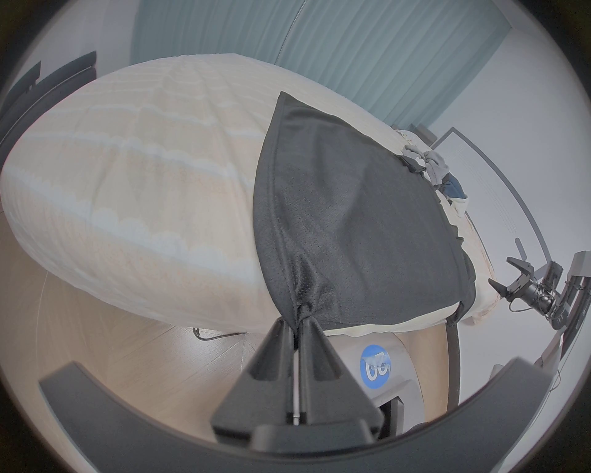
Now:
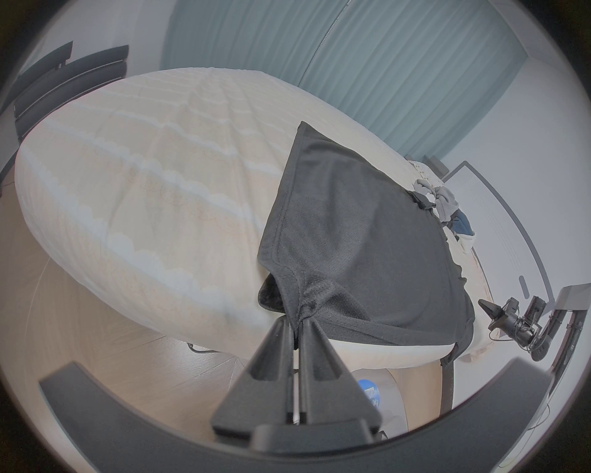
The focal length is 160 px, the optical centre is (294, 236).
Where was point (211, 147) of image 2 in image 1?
[190, 120]
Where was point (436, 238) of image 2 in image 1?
[429, 199]
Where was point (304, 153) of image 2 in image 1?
[286, 119]
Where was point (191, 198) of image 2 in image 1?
[174, 165]
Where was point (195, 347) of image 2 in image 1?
[201, 335]
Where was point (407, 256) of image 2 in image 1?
[402, 212]
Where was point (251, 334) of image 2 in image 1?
[248, 293]
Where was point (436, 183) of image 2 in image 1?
[425, 149]
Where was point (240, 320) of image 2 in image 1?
[234, 277]
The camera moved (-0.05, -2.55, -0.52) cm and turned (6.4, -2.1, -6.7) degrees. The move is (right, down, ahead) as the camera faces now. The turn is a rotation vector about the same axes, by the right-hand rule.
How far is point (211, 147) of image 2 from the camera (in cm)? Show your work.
Same point in image 1: (190, 120)
Lens distortion: too large to triangulate
Depth by eye ≈ 16.6 cm
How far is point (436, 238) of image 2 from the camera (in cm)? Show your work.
Same point in image 1: (429, 199)
Lens distortion: too large to triangulate
Depth by eye ≈ 36.8 cm
